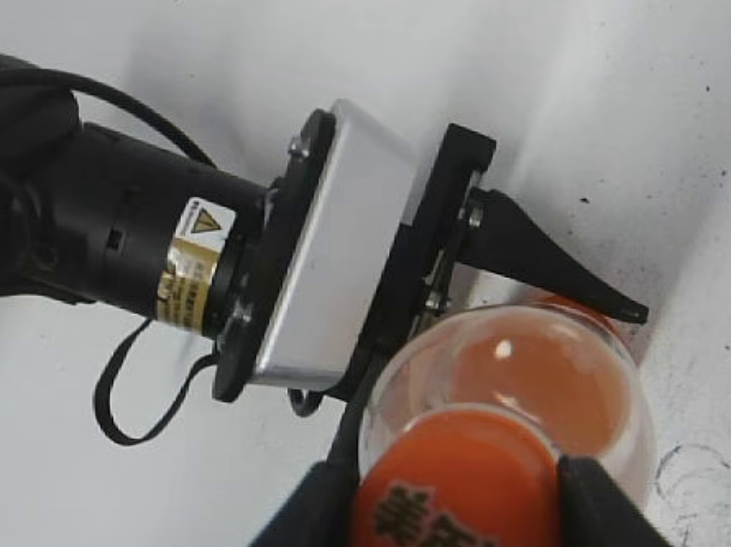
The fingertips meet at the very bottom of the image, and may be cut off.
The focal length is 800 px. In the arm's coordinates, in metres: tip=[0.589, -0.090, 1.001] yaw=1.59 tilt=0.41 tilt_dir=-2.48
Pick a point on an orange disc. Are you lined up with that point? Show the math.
Orange disc: pixel (455, 519)
Going straight down, the gripper lands at: (457, 527)
Error right in the picture ≈ 0.003 m
Error up in the picture ≈ 0.005 m
Picture right, in the arm's axes = (cos(yaw), sin(yaw)) = (cos(1.59), sin(1.59)) = (-0.019, 1.000)
Picture up, in the arm's axes = (-sin(yaw), cos(yaw)) = (-1.000, -0.019)
Move = error right · picture right + error up · picture up = 0.003 · (-0.019, 1.000) + 0.005 · (-1.000, -0.019) = (-0.005, 0.003) m
Goal = tip + move = (0.589, -0.090) + (-0.005, 0.003) = (0.584, -0.087) m
Length of the move = √((-0.005)² + 0.003²) = 0.006 m
Lined up (within 0.02 m)? 0.006 < 0.02, so yes
